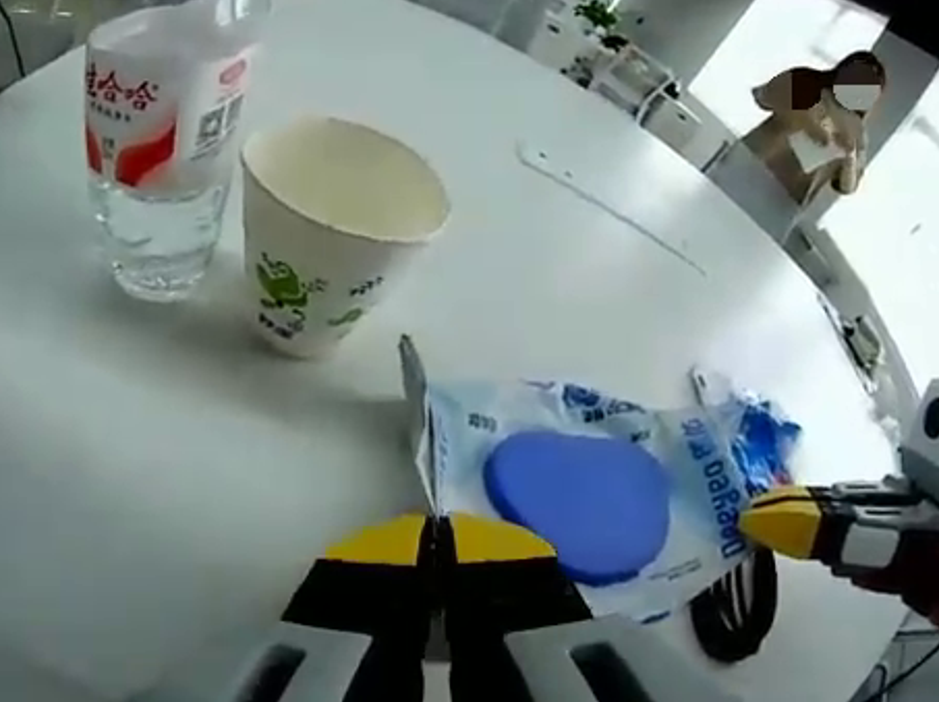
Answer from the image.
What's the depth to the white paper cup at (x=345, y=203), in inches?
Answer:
~6.7 in
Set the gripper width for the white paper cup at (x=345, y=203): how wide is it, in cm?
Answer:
~6.4 cm
